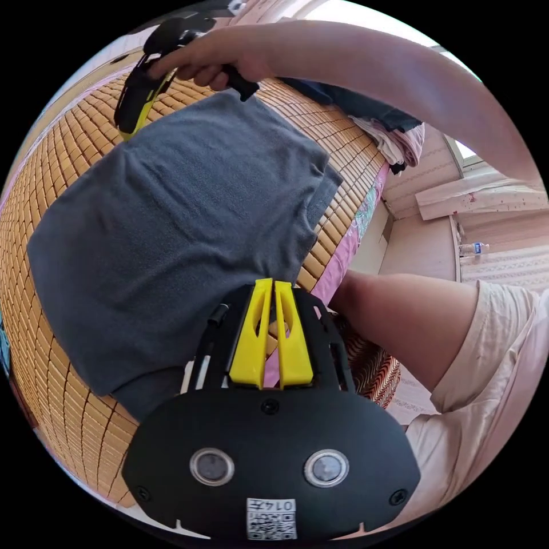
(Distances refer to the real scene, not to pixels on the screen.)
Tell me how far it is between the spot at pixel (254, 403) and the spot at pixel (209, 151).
Estimated: 18.1 cm.
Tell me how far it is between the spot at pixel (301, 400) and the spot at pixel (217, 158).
Estimated: 18.0 cm.
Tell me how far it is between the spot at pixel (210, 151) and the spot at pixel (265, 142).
Estimated: 6.6 cm.
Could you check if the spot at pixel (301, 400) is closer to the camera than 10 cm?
yes
